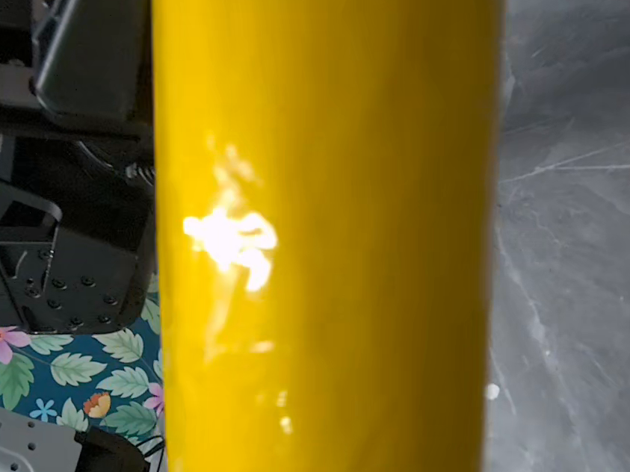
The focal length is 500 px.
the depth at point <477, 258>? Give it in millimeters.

Somewhere near 55 mm.

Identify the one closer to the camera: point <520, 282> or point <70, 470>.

Point <520, 282> is closer to the camera.

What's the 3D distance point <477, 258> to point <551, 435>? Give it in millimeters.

Somewhere around 219 mm.

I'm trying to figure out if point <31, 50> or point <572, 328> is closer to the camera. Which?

That would be point <31, 50>.

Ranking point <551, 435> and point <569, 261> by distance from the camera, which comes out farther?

I think point <569, 261>.

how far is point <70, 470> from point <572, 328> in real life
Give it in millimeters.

It's about 369 mm.

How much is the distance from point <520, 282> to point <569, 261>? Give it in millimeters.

Looks like 30 mm.

